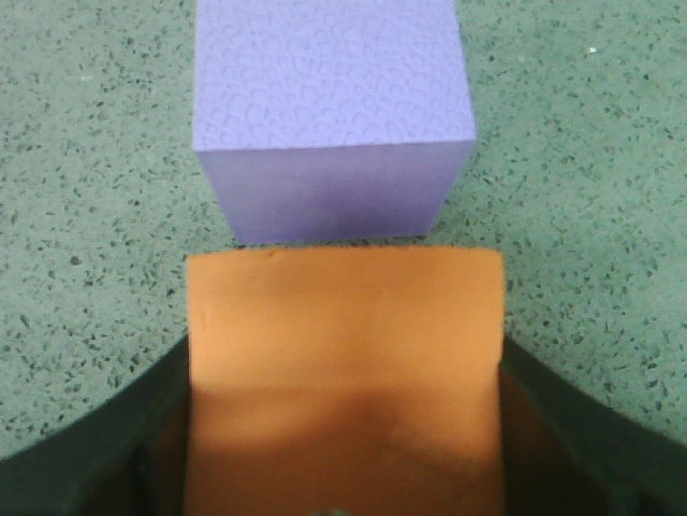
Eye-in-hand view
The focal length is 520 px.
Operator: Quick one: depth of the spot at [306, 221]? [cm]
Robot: The camera is separated from the spot at [306, 221] by 15.2 cm.
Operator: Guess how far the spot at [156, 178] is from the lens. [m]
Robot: Seen from the camera, the spot at [156, 178] lies at a depth of 0.173 m.
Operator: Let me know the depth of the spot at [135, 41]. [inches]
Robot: In camera coordinates, the spot at [135, 41] has a depth of 7.6 in.
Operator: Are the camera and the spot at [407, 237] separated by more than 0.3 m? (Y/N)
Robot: N
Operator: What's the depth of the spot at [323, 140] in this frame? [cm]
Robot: Looking through the camera, the spot at [323, 140] is about 11.2 cm away.
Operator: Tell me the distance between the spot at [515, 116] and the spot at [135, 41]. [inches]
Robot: The spot at [135, 41] lies at a distance from the spot at [515, 116] of about 5.5 in.
